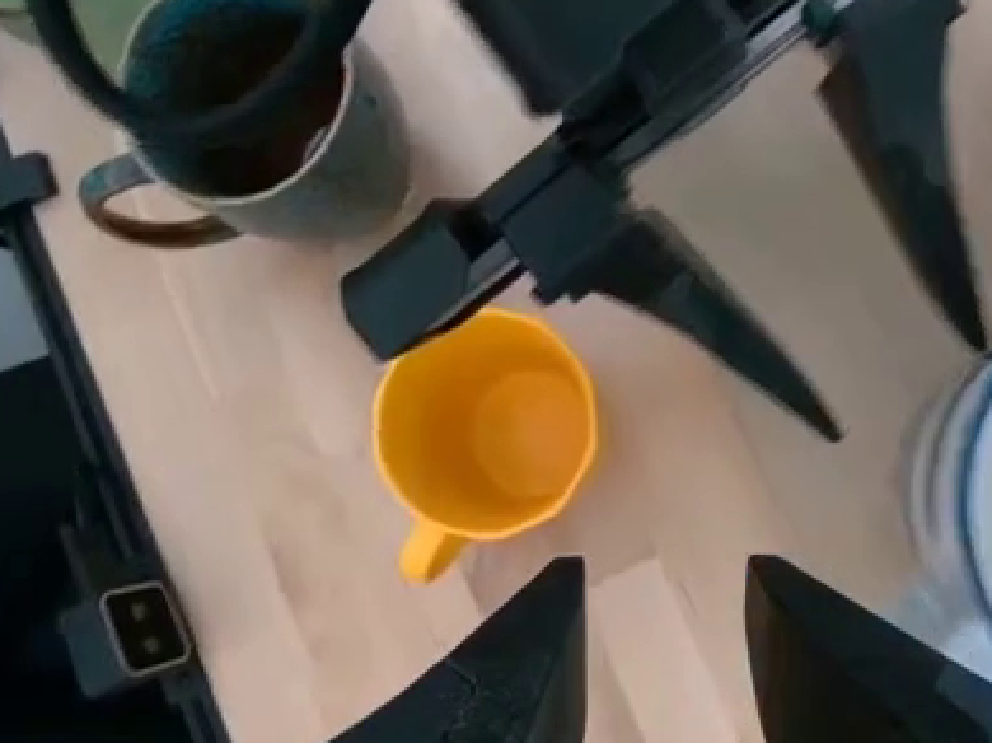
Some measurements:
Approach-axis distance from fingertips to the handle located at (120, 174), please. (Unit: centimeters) 26.1
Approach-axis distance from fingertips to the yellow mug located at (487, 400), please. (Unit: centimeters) 29.3
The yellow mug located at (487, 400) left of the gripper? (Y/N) Y
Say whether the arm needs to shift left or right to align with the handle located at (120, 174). left
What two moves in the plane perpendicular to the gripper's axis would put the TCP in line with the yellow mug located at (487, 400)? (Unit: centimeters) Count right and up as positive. (-6.5, -6.8)
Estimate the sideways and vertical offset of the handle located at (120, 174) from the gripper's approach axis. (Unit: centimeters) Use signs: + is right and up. (-20.7, 4.0)
